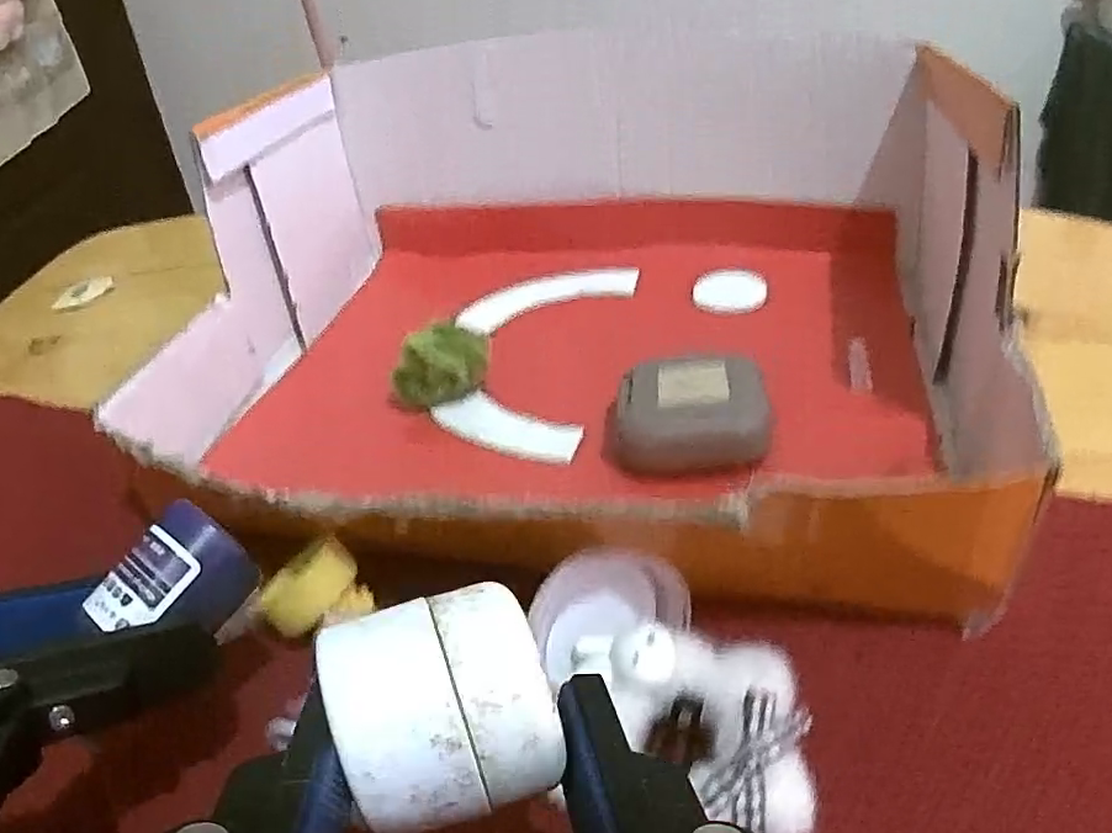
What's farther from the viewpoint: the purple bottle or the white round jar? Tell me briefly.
The more distant is the purple bottle.
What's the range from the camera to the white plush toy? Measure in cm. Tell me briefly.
Depth: 15 cm.
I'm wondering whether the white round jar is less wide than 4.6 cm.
yes
